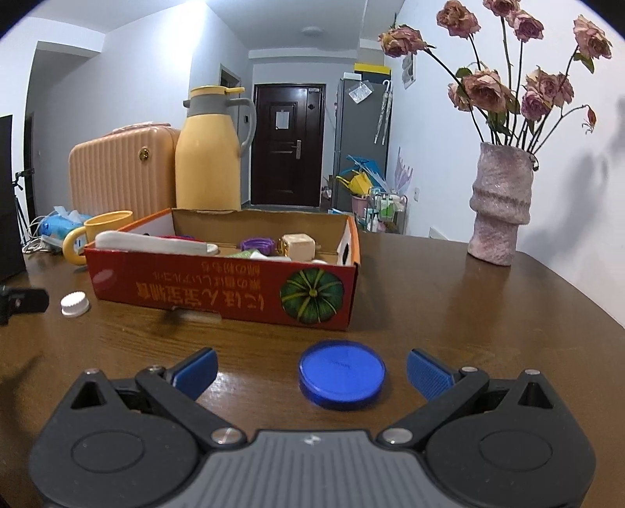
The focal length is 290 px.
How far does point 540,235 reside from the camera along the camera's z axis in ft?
1.909

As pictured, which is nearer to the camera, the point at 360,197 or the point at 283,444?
the point at 283,444

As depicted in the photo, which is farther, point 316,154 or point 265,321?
point 316,154

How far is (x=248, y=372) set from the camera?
0.225 metres

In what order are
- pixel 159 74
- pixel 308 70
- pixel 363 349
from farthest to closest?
pixel 308 70
pixel 159 74
pixel 363 349

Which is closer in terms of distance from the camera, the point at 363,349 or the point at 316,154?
the point at 363,349

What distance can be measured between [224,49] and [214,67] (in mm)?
409

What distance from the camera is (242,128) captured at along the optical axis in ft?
12.954

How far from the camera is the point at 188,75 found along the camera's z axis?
82.54 inches

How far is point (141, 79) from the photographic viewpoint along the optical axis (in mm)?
2070

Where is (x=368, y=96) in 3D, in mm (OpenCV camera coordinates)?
(575, -1923, 2532)

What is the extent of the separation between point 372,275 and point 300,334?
183mm

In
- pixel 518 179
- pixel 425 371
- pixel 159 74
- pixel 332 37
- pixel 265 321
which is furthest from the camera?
pixel 332 37

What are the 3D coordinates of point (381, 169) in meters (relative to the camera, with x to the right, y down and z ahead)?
(0.711, -1.182, 2.829)

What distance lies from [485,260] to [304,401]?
1.643 feet

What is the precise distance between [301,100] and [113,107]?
2.877m

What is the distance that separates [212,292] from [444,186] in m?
1.378

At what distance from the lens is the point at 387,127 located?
2656 millimetres

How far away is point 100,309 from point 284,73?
16.052 feet

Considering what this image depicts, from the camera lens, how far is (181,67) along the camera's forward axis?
6.732ft

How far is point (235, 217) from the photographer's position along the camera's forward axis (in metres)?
0.475

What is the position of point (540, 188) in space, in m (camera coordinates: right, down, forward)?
(0.600, -0.248, 0.565)

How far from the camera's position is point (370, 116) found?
2628 mm
